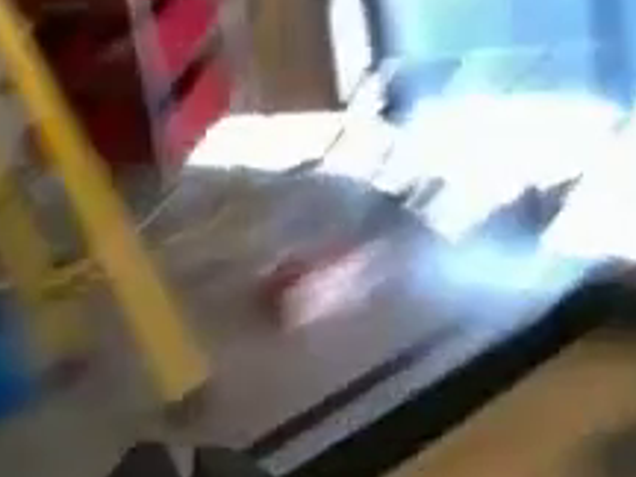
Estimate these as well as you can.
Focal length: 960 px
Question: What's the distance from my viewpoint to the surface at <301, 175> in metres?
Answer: The surface at <301, 175> sits about 3.90m away.

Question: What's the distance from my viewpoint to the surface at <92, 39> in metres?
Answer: The surface at <92, 39> sits about 3.67m away.

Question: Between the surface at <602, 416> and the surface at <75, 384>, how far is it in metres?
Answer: 2.11m or so.

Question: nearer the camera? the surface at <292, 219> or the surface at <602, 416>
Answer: The surface at <602, 416> is closer.

